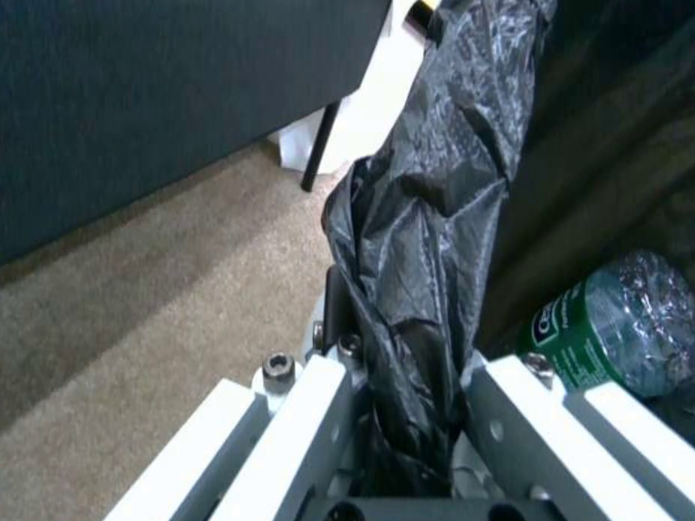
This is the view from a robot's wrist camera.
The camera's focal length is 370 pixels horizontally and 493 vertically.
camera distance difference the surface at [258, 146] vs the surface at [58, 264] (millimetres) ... 329
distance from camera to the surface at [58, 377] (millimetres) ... 405
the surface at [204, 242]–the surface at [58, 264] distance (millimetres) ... 192
